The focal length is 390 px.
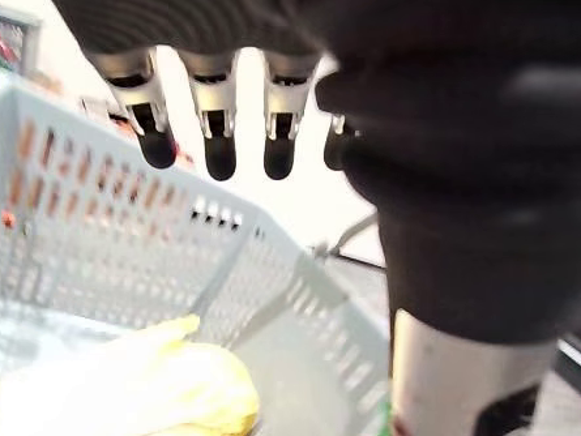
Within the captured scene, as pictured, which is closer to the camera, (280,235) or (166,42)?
(166,42)

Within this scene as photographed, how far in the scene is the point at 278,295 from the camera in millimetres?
285

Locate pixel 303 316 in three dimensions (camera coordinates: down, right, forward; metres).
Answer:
(0.066, 0.009, 0.258)

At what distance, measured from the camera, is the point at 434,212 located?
0.063 meters

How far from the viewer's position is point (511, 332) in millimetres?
70

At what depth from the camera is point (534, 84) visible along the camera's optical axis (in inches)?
2.10

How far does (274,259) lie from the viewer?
30.1 centimetres

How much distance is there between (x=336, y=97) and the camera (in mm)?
68

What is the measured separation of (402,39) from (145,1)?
0.052 m

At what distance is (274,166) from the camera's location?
19.3 cm

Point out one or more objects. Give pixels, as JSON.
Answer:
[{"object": "cabbage", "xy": [109, 413]}]

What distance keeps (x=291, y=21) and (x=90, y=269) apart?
1.027ft

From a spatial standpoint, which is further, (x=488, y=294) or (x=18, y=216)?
(x=18, y=216)

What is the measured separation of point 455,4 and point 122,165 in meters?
0.293

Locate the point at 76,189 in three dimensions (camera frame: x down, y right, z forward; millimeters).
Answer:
(-22, -167, 302)

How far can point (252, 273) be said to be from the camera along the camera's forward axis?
317 millimetres

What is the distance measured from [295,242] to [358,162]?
0.219 meters

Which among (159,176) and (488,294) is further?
(159,176)
